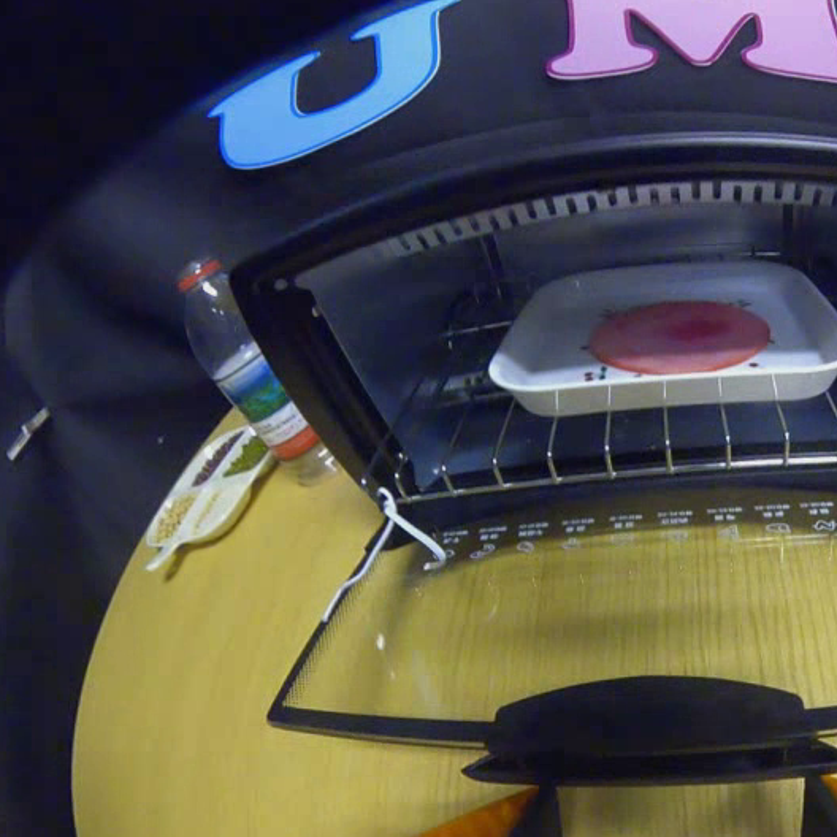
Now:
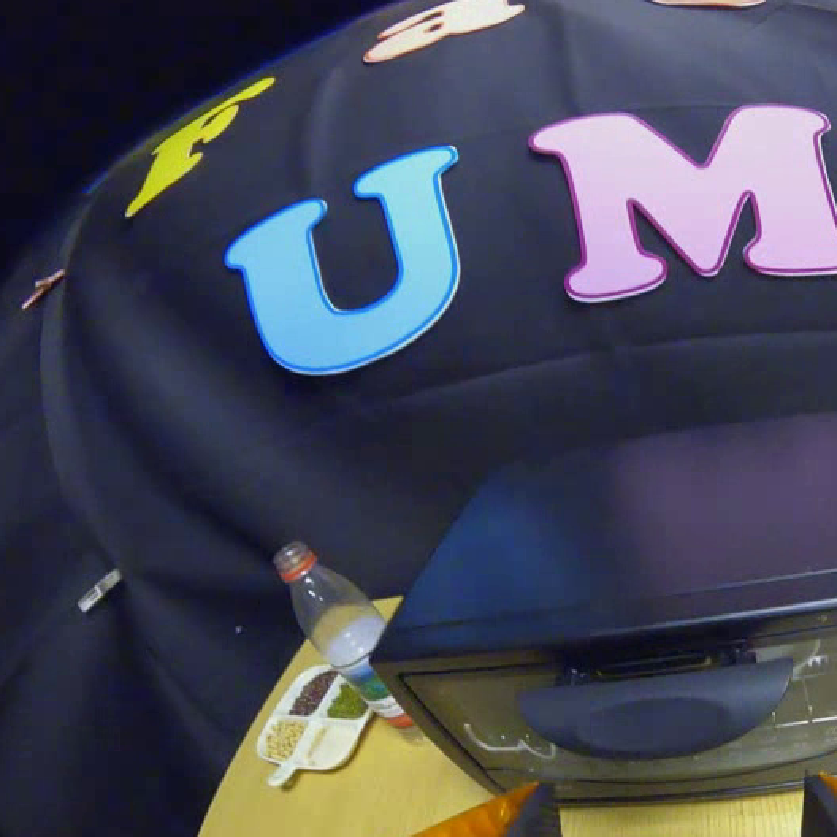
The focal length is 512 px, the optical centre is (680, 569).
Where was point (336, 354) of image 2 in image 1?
[293, 145]
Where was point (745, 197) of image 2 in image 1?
[749, 17]
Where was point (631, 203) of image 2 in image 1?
[629, 12]
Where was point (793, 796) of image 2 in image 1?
[779, 514]
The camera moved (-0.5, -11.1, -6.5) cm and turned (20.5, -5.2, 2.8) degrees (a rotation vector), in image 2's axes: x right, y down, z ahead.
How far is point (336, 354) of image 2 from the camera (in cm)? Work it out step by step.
Same point in image 1: (293, 145)
Lens distortion: too large to triangulate
Depth ~ 49.2 cm
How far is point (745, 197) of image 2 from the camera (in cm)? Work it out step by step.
Same point in image 1: (749, 17)
Lens distortion: too large to triangulate
Depth ~ 45.1 cm
